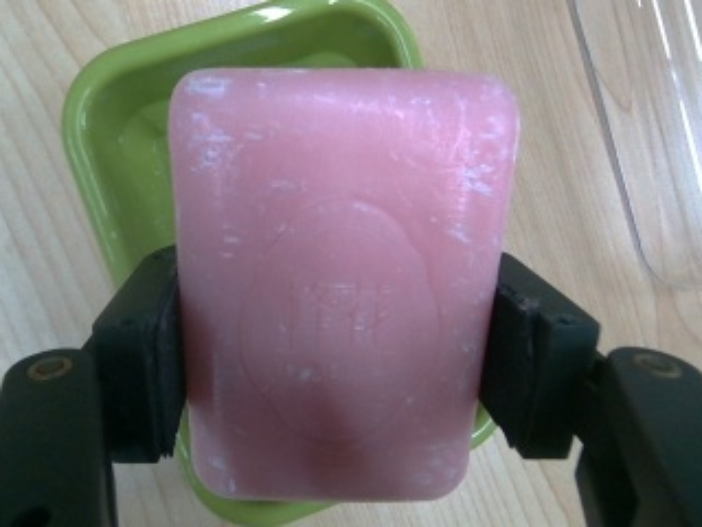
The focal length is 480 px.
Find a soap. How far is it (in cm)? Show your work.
Pixel: (338, 275)
Edges: (180, 284), (494, 284)
Size in the image = 494 − 180 = 314 px
Actual size ≈ 4.3 cm
Depth = focal length × actual size / size in the image = 480 × 4.3 / 314 = 6.6 cm
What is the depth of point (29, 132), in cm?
14.5
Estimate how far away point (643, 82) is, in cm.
16.4
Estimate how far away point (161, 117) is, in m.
0.13
